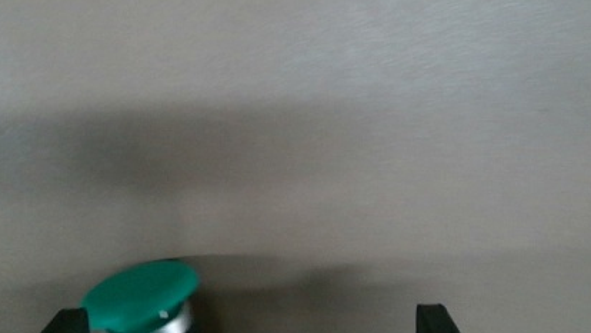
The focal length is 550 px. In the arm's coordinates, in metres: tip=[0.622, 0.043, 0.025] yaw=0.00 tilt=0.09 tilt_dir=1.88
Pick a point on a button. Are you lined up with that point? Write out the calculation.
Button: at (146, 319)
Spot straight below the gripper: (261, 282)
Offset right in the picture ≈ -0.033 m
Offset up in the picture ≈ -0.002 m
Picture right, in the arm's axes = (cos(yaw), sin(yaw)) = (cos(0.00), sin(0.00)) = (1.000, 0.000)
Picture up, in the arm's axes = (-sin(yaw), cos(yaw)) = (0.000, 1.000)
Move = offset right * picture right + offset up * picture up = -0.033 * (1.000, 0.000) + (-0.002) * (0.000, 1.000) = (-0.033, -0.002) m
Target = tip + move = (0.622, 0.043) + (-0.033, -0.002) = (0.589, 0.041) m
Distance to move = sqrt((-0.033)^2 + (-0.002)^2) = 0.033 m
Lined up (within 0.02 m)? 0.033 >= 0.02, so no
